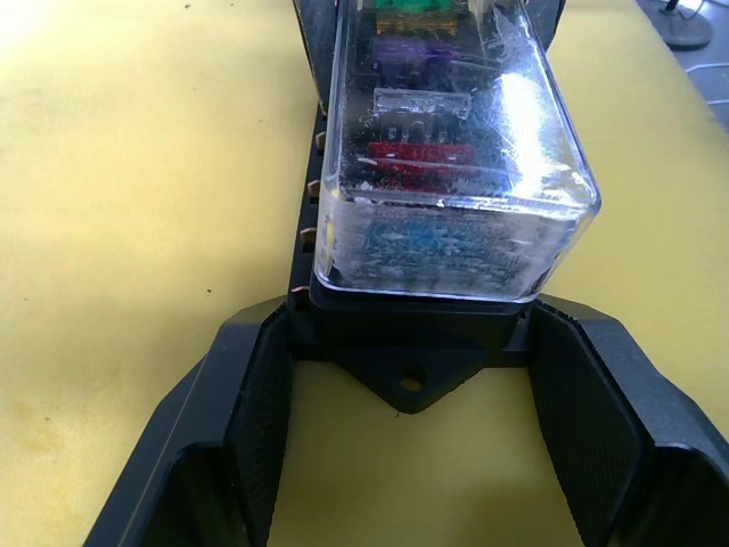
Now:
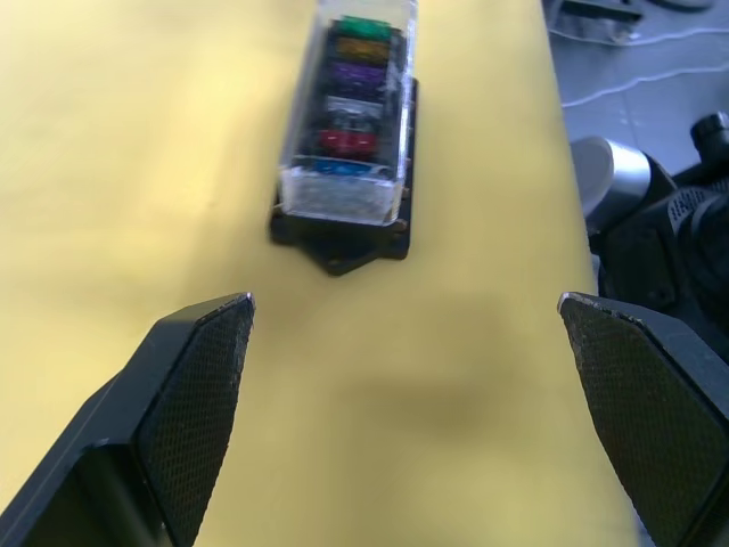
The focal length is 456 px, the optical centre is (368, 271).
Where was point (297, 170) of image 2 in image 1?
moved
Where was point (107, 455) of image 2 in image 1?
on the gripper
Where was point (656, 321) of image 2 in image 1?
on the gripper
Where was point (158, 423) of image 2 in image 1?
on the gripper
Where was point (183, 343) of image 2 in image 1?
on the gripper
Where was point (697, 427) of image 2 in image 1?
on the gripper
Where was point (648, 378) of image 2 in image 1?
on the gripper
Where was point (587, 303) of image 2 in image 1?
on the gripper
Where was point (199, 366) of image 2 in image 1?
on the gripper
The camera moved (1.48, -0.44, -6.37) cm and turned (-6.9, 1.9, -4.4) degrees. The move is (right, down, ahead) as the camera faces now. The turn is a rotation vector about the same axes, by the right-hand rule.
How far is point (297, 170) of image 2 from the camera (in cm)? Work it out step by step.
Match in image 1: it moved, so can't triangulate
Depth by eye: about 13.1 cm
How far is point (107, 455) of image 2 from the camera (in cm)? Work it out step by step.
Match in image 1: it moves with the camera, so can't triangulate
Depth by eye: about 5.6 cm
